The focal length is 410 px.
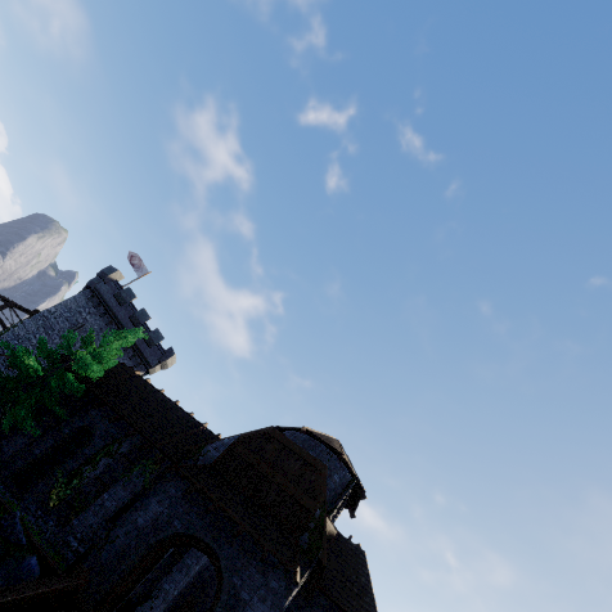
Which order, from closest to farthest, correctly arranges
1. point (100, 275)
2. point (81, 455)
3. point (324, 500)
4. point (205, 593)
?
point (324, 500) < point (81, 455) < point (205, 593) < point (100, 275)

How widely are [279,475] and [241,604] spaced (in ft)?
15.5

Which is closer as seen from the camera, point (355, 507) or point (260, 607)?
point (260, 607)

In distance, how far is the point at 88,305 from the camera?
38.9 meters

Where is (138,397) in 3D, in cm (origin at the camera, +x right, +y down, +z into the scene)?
(-959, 531, 2246)

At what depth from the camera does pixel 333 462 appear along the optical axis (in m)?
20.8

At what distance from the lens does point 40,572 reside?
10314 mm

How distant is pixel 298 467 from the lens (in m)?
16.7

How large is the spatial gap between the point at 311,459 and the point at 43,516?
11.8 metres

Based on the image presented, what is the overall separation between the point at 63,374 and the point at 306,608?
15202mm

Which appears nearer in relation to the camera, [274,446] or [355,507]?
[274,446]

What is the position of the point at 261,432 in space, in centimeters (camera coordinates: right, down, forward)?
(-201, 566, 1765)

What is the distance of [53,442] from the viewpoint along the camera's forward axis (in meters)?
19.0

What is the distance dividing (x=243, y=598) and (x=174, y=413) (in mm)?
11795

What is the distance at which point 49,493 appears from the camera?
17072mm

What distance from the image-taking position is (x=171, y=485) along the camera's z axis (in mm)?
15306

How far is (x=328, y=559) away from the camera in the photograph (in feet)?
55.9

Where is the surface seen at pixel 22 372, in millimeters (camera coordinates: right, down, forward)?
(-14003, 3324, 19203)

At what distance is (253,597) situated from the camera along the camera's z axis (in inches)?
503

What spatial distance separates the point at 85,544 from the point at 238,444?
743 cm

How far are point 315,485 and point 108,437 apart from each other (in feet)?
36.1

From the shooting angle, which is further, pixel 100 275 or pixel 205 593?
pixel 100 275

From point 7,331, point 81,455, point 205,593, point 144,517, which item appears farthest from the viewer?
point 7,331
